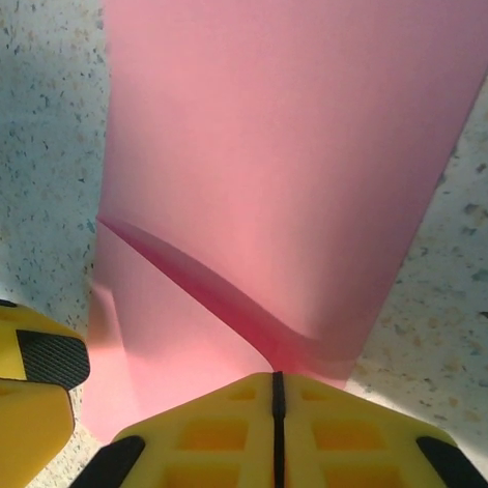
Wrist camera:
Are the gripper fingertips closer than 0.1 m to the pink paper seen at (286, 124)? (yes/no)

yes

